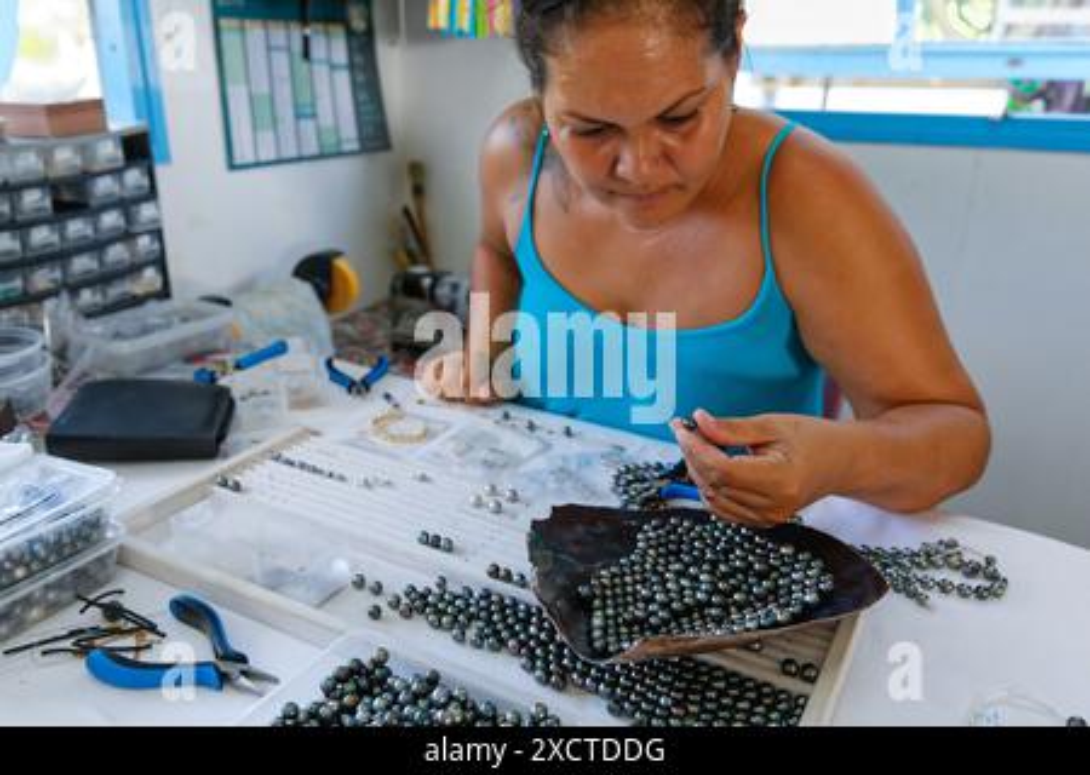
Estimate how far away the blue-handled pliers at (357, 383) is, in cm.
104.5
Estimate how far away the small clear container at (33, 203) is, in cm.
113.2
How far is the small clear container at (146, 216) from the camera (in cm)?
128.8
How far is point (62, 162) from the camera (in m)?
1.164
